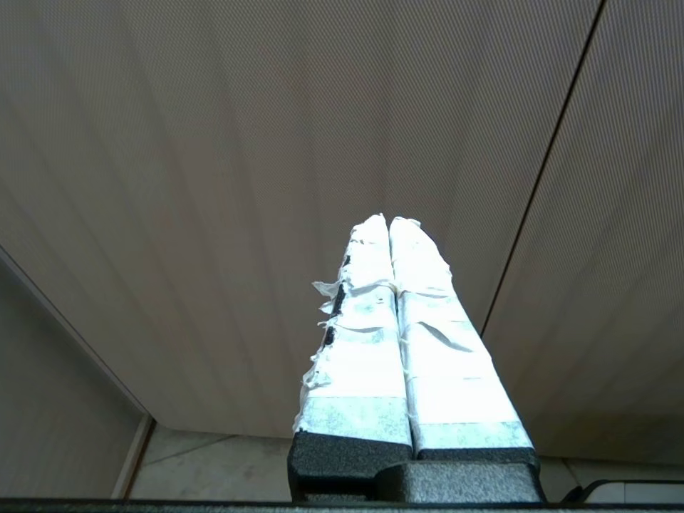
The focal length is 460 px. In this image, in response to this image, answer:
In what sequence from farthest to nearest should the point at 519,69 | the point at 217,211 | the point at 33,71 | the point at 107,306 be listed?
1. the point at 107,306
2. the point at 217,211
3. the point at 33,71
4. the point at 519,69

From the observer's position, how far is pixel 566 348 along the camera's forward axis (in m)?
0.446

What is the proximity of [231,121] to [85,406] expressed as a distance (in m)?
0.511

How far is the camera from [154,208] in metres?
0.342

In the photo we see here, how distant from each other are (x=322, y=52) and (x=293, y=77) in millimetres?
22

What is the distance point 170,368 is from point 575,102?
49.4 centimetres

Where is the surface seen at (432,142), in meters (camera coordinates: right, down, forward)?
(0.054, -0.068, 0.277)

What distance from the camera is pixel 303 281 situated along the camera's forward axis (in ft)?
1.301

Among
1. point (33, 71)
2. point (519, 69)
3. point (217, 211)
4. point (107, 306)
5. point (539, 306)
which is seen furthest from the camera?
point (107, 306)

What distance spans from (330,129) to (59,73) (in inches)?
6.14

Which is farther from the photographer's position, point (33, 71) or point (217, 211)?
point (217, 211)

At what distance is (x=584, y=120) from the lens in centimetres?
25.7

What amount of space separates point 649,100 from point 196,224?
29.9 cm

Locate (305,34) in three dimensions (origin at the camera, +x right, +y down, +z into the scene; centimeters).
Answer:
(-1.8, -11.2, 23.5)

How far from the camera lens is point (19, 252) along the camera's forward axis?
15.84 inches

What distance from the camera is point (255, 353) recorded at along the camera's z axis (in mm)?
504

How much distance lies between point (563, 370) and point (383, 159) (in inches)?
13.00

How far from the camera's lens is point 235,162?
0.303 metres

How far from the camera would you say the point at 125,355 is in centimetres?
53.3

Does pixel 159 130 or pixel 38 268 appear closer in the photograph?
pixel 159 130

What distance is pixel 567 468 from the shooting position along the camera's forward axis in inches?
27.71

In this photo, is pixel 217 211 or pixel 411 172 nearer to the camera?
pixel 411 172

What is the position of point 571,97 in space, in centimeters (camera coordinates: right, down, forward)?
(12.3, -8.5, 24.7)
